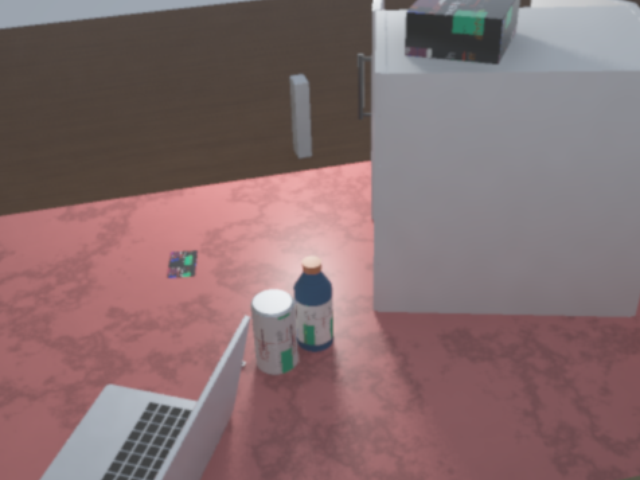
the depth at the bottle at [313, 307]?
1167 millimeters.
How far is the laptop at [123, 469] from where the picture was taken?
1014 millimeters.
what depth is the card at [182, 264] at
1431 millimeters.
